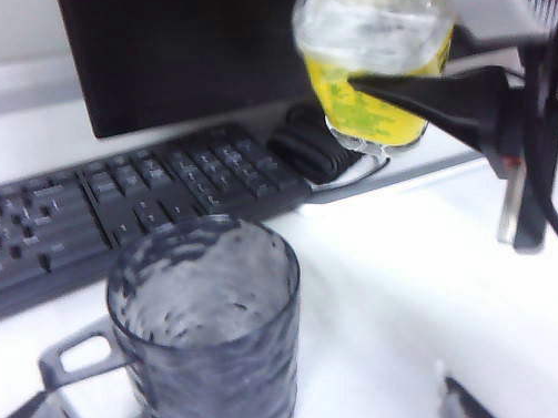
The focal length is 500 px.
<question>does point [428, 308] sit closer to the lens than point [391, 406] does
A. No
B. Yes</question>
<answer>A</answer>
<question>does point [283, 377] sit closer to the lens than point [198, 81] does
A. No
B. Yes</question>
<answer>B</answer>
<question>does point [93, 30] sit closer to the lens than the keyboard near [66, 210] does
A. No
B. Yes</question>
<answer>B</answer>
